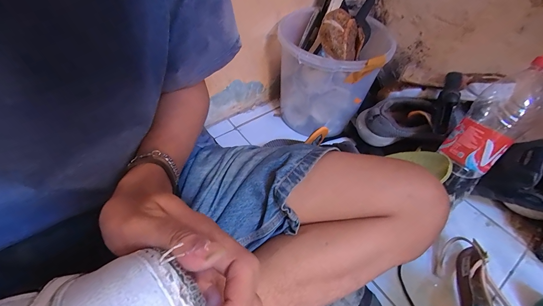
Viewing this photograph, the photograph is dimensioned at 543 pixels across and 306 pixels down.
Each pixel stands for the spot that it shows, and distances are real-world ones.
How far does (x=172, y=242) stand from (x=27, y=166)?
5.68 inches

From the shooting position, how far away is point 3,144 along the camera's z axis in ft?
0.560

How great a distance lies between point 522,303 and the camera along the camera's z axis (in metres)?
0.437

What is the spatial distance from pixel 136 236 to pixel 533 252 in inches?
27.23

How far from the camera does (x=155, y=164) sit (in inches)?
9.17

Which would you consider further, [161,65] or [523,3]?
[523,3]

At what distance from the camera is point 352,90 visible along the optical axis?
0.612m

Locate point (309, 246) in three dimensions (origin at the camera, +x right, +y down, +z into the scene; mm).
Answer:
(46, 113, 313)

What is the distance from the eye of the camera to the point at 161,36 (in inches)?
9.62

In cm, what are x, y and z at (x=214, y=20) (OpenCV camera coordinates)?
(-6.9, -16.0, 30.9)

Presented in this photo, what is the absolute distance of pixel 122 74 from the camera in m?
0.223

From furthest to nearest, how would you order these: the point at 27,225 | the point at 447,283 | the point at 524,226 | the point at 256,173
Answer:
the point at 524,226 > the point at 447,283 > the point at 256,173 > the point at 27,225

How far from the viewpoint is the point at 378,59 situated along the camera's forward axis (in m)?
0.470

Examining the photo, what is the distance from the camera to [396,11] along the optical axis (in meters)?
0.655

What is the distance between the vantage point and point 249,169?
372 millimetres

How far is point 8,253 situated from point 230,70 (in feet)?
1.632

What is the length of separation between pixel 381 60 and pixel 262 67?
0.297 metres

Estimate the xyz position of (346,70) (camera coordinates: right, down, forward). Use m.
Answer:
(0.142, -0.157, 0.495)

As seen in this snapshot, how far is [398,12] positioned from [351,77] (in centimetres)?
30.3

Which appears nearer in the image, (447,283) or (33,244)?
(33,244)

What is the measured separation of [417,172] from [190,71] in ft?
1.048

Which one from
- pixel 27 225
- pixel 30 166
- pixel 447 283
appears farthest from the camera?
pixel 447 283
